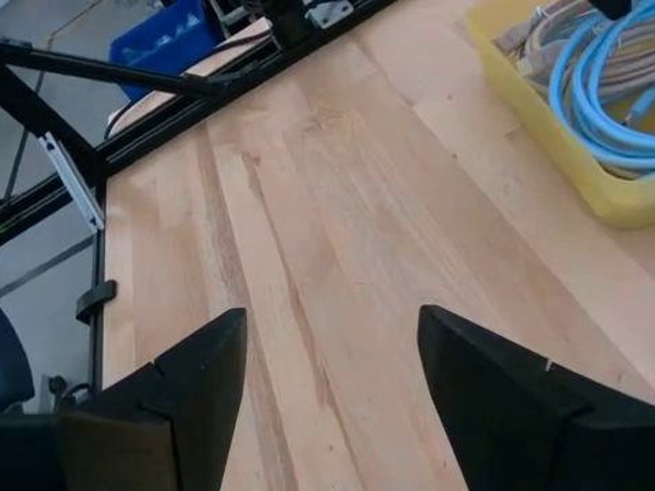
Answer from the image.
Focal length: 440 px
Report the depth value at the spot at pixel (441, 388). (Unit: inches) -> 3.8 inches
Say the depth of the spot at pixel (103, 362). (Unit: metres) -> 0.468 metres
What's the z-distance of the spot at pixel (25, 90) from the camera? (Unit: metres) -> 0.554 metres
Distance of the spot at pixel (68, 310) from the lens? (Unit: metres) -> 1.957 metres
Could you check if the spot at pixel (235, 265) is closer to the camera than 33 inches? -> yep
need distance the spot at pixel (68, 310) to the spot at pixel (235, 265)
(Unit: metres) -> 1.874 metres
